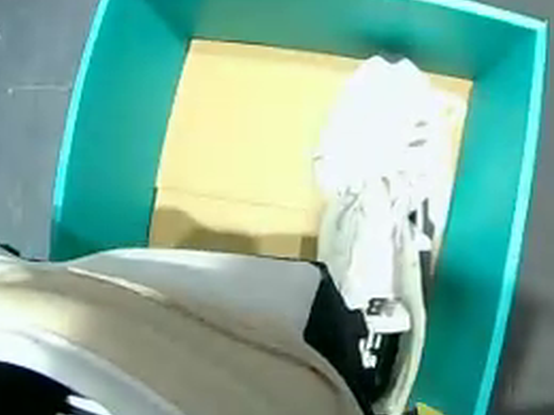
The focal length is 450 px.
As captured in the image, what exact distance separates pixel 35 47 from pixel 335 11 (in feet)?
1.178

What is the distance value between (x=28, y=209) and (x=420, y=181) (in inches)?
15.81

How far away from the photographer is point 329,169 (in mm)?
313

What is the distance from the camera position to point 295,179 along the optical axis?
0.390 m

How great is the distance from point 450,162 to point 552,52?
0.540 feet

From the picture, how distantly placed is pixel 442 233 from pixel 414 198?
3.37 inches

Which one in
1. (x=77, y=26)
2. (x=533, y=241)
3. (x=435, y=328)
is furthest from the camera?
(x=77, y=26)

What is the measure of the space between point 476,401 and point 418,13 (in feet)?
0.832

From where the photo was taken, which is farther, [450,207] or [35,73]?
[35,73]

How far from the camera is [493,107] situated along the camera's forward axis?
0.302 meters

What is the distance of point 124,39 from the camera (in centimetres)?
31.2

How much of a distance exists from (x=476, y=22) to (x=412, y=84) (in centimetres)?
7.1

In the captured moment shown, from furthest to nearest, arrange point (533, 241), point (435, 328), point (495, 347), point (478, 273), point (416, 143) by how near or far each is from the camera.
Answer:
point (533, 241) → point (435, 328) → point (416, 143) → point (478, 273) → point (495, 347)

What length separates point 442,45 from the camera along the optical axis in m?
0.313

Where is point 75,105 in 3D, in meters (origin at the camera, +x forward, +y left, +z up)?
(0.281, 0.140, 0.069)

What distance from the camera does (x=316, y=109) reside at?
0.388 metres

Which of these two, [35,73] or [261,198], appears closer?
[261,198]

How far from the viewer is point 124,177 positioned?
1.174 feet

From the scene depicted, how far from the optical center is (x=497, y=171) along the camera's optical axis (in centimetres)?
27.4

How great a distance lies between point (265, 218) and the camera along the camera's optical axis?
394 mm

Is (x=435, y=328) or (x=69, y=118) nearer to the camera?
(x=69, y=118)

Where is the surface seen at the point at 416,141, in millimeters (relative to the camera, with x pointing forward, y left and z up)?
(306, -97, 48)

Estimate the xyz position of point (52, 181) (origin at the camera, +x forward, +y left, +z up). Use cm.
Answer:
(43.9, 24.2, 3.0)
